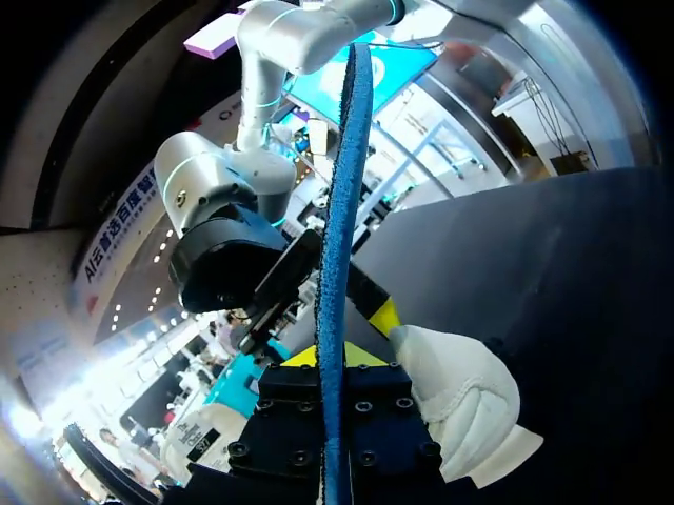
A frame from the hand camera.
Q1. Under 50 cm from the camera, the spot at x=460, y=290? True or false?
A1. true

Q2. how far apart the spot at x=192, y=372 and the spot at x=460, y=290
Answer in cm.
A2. 628.2 cm

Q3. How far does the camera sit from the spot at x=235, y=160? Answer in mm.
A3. 266 mm

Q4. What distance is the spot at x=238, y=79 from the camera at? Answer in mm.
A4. 4429 mm

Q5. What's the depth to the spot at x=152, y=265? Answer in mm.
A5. 5440 mm

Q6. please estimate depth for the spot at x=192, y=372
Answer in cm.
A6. 427.6 cm

